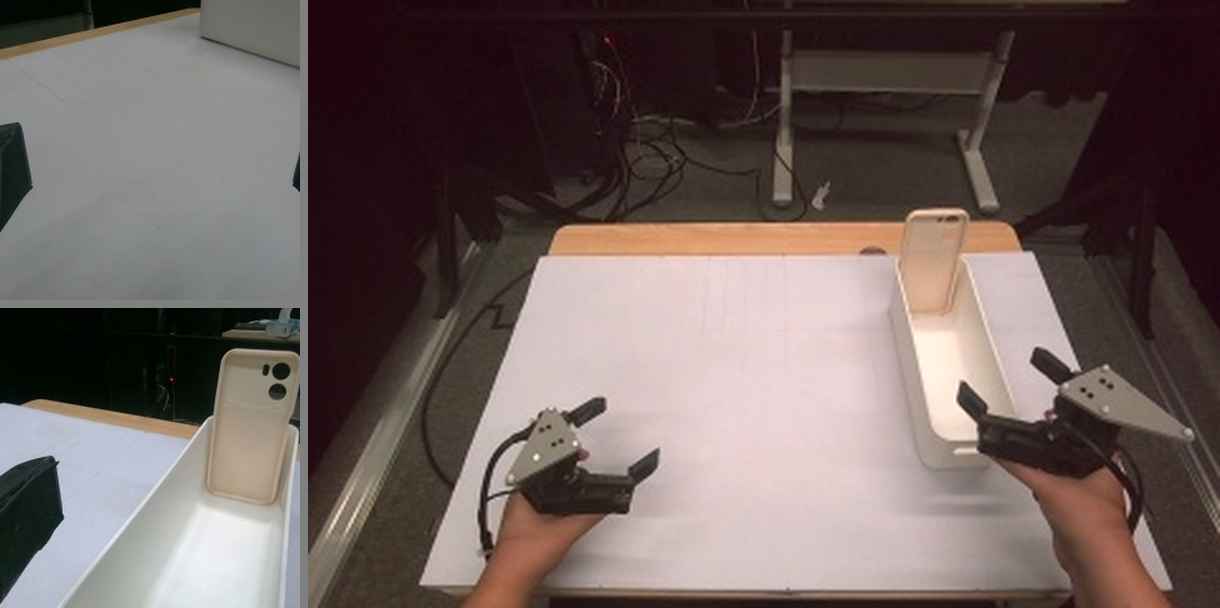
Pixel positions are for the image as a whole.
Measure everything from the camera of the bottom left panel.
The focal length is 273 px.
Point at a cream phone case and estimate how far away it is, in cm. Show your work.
Position in the image: (253, 427)
Edges: (235, 499), (265, 350)
Span in the image = sqrt((265 - 235)^2 + (499 - 350)^2) = 152 px
Real span: about 17.2 cm
Distance from the camera = focal length * real span / span in the image = 273 * 17.2 / 152 = 30.9 cm
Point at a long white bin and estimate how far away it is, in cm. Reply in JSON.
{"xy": [136, 527], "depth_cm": 18.4}
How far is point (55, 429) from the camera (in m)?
0.516
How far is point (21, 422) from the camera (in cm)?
54.7
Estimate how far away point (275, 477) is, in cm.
30.9
